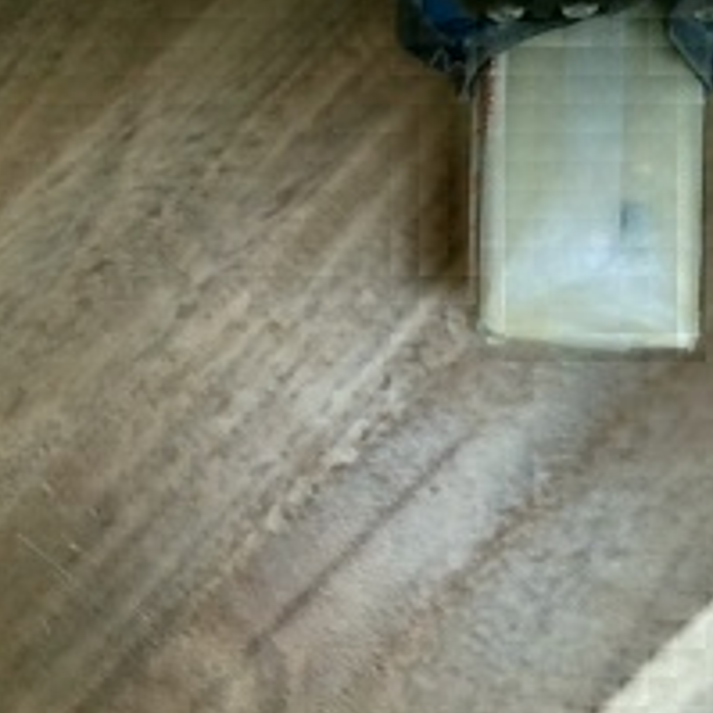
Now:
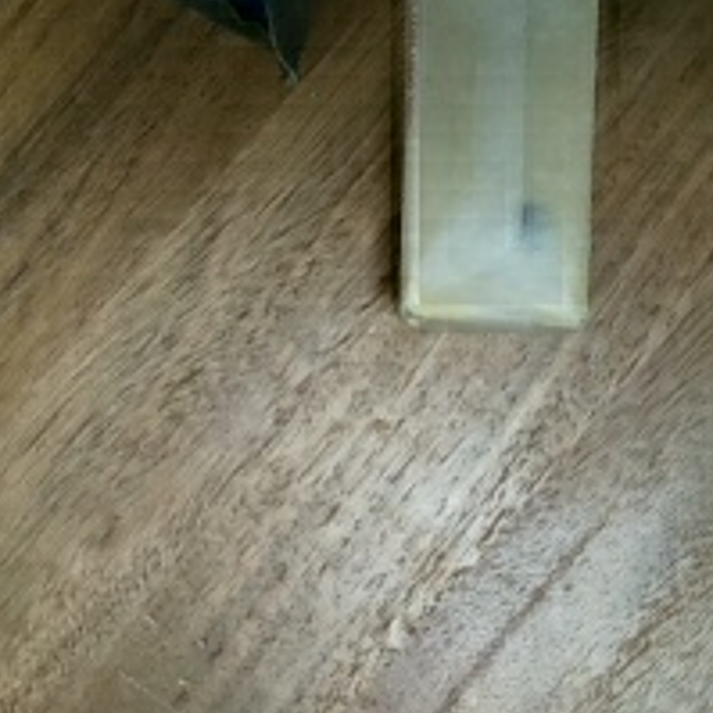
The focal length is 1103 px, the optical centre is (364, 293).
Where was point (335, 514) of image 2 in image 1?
[226, 405]
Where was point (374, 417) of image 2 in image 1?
[270, 319]
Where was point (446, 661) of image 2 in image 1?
[317, 546]
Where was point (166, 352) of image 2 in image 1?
[79, 241]
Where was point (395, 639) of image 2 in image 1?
[273, 523]
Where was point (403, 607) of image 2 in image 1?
[282, 495]
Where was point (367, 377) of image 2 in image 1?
[266, 281]
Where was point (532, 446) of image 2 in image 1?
[414, 358]
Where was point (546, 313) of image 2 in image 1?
moved
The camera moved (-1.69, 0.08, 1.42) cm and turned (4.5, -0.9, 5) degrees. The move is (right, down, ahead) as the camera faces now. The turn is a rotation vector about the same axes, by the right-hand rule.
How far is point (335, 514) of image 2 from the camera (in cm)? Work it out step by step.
Same point in image 1: (226, 405)
Lens distortion: small
Corrected for the turn = (226, 405) rotated by (-4.5, 0.9, -5) degrees = (256, 504)
Disparity in x = 256 - 335 = -79 px
Pixels from centre = 256 - 364 = -108 px
Depth = (focal length × move right - pixels from centre × move ahead) / disparity = (1103 × (-1.69) - (-108) × 1.42) / (-79) = (-1864.07 - (-153.36)) / (-79) = -1710.71 / (-79) = 21.7 cm
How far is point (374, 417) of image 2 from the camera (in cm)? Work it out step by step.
Same point in image 1: (270, 319)
Lens distortion: small
Corrected for the turn = (270, 319) rotated by (-4.5, 0.9, -5) degrees = (293, 413)
Disparity in x = 293 - 374 = -81 px
Pixels from centre = 293 - 364 = -71 px
Depth = (focal length × move right - pixels from centre × move ahead) / disparity = (1103 × (-1.69) - (-71) × 1.42) / (-81) = (-1864.07 - (-100.82)) / (-81) = -1763.25 / (-81) = 21.8 cm
